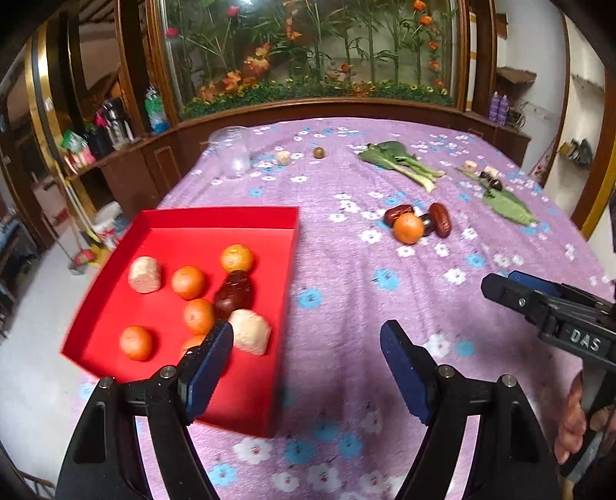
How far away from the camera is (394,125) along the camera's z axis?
613 mm

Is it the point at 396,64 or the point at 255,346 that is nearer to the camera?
the point at 255,346

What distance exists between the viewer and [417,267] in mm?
237

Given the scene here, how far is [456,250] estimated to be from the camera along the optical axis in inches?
9.83

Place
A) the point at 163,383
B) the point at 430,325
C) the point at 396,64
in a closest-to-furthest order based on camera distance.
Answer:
the point at 163,383 < the point at 430,325 < the point at 396,64

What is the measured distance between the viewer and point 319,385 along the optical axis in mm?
161

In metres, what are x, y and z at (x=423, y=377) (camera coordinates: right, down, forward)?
(0.041, 0.044, 0.067)

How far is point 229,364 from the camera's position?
17.2 cm

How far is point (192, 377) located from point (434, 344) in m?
0.186

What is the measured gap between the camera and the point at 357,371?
0.545 ft

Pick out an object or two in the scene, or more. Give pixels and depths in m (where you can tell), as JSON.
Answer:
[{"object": "table", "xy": [345, 308], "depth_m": 0.210}, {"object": "red tray", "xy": [216, 218], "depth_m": 0.288}, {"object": "clear plastic cup", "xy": [232, 152]}, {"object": "dark red fruit", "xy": [232, 295], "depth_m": 0.192}]

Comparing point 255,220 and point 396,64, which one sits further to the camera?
point 396,64

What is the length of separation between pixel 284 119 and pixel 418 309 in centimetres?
128.4

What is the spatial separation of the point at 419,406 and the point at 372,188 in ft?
1.099

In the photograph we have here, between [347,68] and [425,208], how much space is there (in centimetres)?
123.7

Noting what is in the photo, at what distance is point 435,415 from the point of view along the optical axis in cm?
5.1

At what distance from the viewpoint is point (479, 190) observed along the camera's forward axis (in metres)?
0.355

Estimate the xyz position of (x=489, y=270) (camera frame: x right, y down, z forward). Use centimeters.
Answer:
(21.3, 2.1, 21.8)
